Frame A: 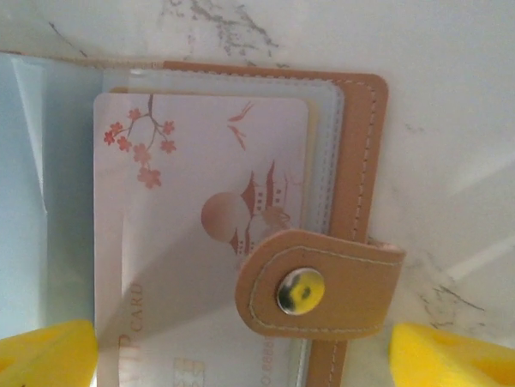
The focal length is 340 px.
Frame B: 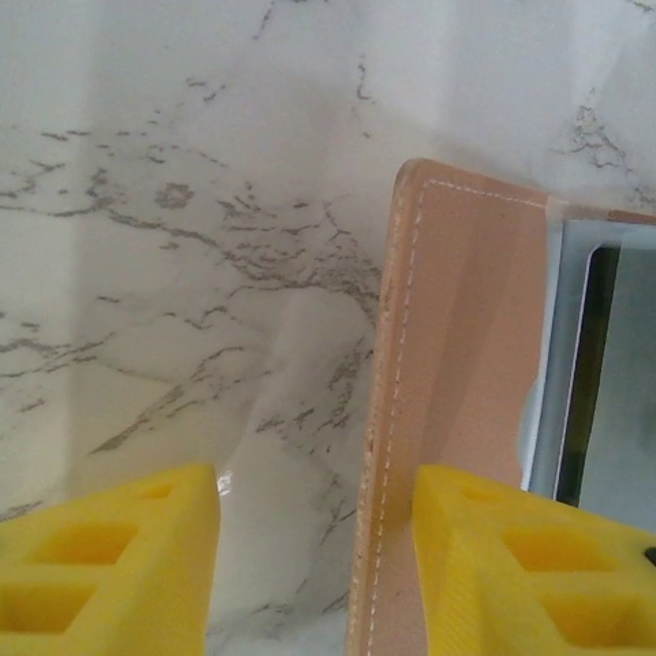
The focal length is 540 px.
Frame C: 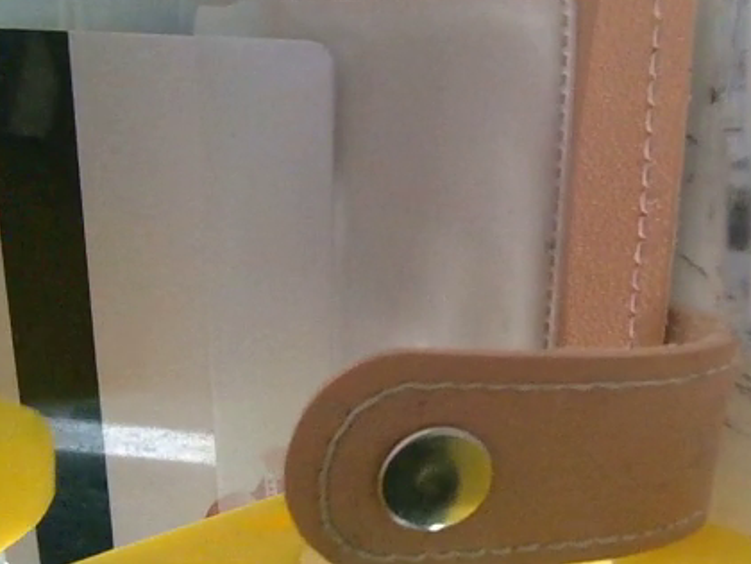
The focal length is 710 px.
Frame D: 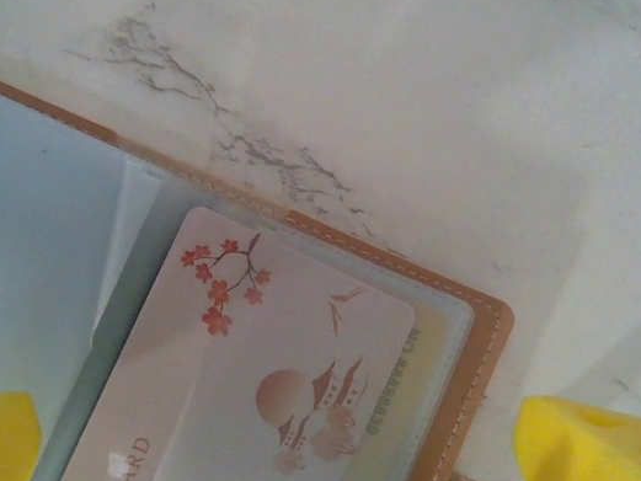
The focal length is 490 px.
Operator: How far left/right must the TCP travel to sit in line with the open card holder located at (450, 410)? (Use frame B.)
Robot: right 2.5 cm
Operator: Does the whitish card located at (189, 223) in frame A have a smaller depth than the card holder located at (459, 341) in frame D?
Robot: yes
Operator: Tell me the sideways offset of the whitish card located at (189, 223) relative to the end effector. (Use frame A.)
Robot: left 1.4 cm
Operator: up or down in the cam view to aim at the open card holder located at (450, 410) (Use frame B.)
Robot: up
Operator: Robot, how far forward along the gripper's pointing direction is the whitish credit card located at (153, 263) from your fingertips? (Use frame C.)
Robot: 1.8 cm
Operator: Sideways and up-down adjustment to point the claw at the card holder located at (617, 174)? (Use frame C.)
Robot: right 1.7 cm and up 4.7 cm
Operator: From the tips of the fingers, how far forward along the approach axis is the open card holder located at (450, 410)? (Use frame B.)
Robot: 1.1 cm
